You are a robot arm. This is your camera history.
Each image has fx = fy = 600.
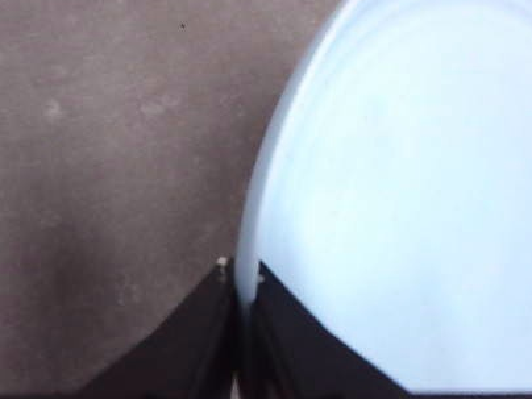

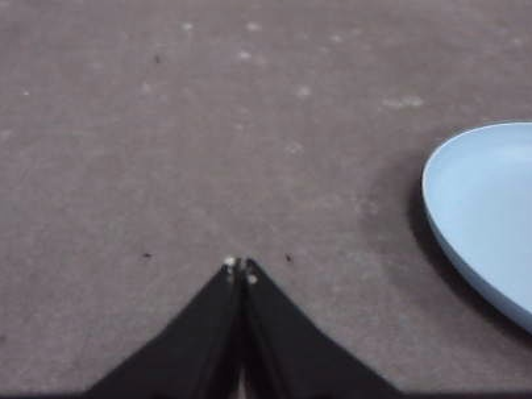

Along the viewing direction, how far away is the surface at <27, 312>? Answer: 0.273 m
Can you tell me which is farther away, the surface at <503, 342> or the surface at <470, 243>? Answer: The surface at <470, 243>
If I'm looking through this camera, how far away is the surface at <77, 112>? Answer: 0.420 m
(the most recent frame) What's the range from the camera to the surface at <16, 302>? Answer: 0.277 m
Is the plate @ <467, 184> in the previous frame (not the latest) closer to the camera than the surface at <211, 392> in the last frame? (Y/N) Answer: N
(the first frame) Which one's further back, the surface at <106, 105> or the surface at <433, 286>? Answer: The surface at <106, 105>
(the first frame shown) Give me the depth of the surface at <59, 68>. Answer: 0.451 m
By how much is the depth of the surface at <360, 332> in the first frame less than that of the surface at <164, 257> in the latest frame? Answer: 0.141 m
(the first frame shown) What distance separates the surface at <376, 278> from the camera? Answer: 0.171 m
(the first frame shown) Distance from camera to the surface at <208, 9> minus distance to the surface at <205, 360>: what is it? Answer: 0.415 m
